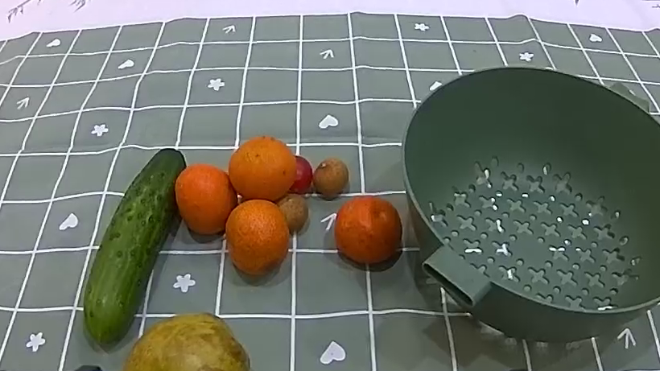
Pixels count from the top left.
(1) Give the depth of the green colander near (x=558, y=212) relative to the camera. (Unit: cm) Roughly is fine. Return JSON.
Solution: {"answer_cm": 41}
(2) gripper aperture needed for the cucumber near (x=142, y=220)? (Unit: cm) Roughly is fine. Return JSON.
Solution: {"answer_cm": 4}
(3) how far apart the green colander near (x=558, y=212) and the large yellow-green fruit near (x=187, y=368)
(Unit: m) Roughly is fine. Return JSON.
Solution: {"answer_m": 0.28}
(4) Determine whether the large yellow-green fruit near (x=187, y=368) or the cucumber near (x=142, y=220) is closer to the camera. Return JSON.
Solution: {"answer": "large yellow-green fruit"}
